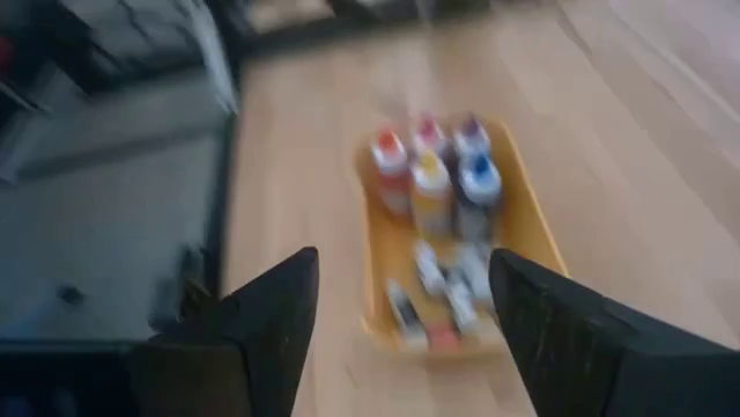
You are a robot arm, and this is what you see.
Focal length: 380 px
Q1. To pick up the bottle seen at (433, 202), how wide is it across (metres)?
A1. 0.032 metres.

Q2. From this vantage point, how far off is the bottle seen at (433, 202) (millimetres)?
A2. 308 millimetres.

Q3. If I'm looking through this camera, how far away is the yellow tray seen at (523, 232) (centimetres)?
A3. 30.8 centimetres.

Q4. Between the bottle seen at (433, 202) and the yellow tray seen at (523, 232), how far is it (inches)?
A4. 3.1 inches.

